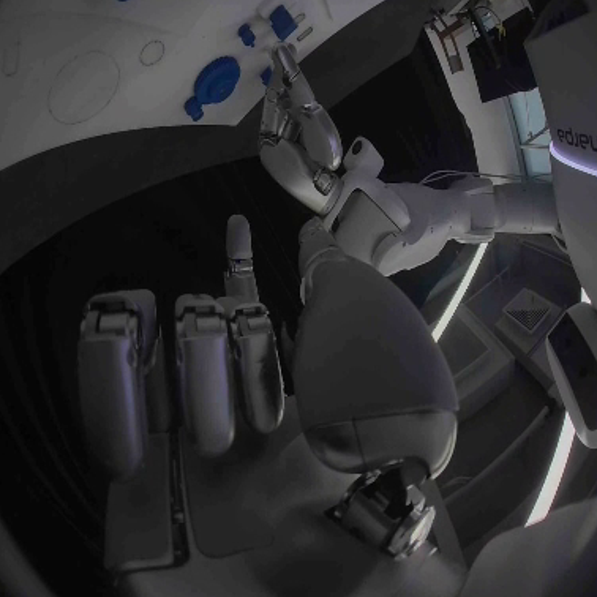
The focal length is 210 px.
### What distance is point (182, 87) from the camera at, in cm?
Approx. 16.3 cm

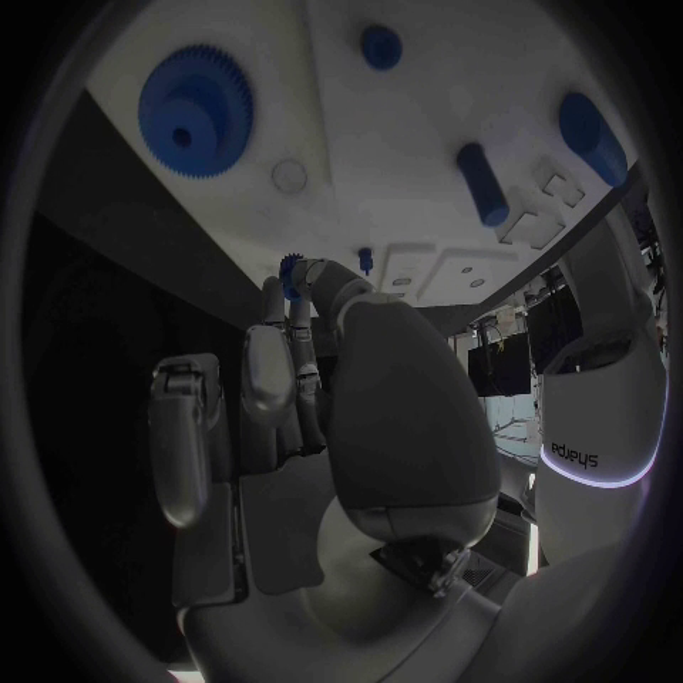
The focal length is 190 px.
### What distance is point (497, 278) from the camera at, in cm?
Approx. 21.2 cm

